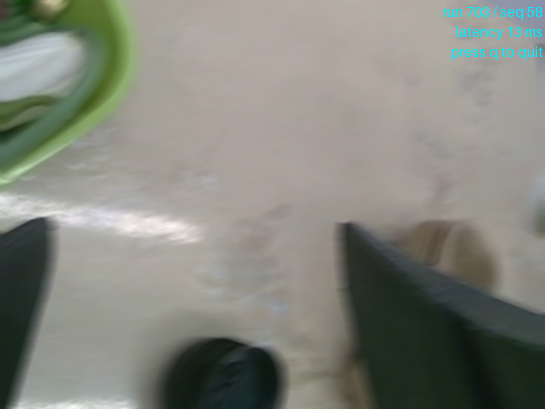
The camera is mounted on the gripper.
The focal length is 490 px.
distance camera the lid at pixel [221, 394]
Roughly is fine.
Around 37 cm.

